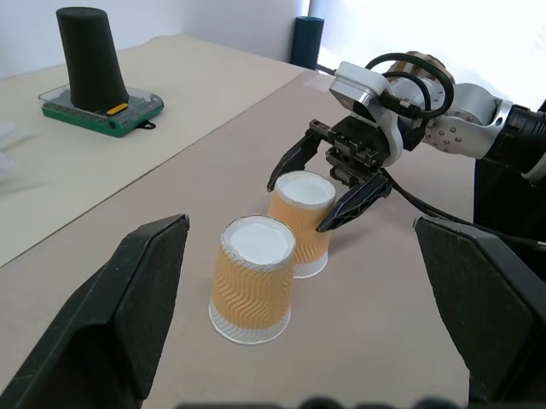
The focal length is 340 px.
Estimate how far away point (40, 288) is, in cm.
27.7
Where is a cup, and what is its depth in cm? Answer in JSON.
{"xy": [249, 308], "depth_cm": 23.8}
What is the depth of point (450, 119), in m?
0.32
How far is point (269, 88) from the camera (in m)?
0.69
